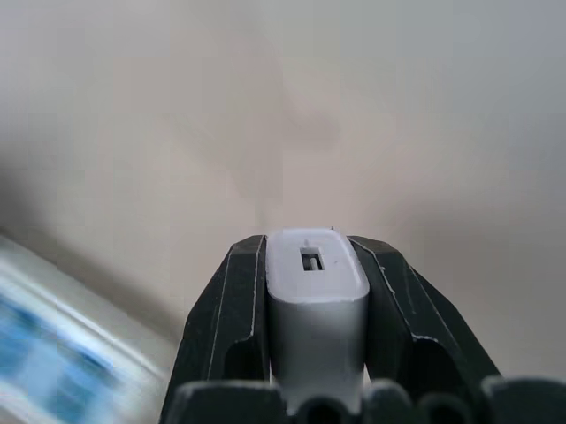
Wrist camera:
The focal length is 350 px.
Which is closer to where the photo was taken from, the spot at pixel <118, 310> or the white charger seen at <317, 299>? Answer: the white charger seen at <317, 299>
Given 4 cm, is the spot at pixel <309, 300> nearer the camera than that? (Y/N) Answer: N
Tell me the distance from the camera to the spot at pixel <231, 261>. Answer: 8 cm
How far off is the spot at pixel <394, 254> from whoever took this picture? Answer: 8 cm
How far off is the spot at pixel <340, 314> from whoever took this picture? Answer: 7 cm
What depth would a depth sensor at the camera report for the spot at pixel <370, 300>? Answer: 7 cm
How far back from the lens is the spot at pixel <231, 264>? Answer: 8 cm
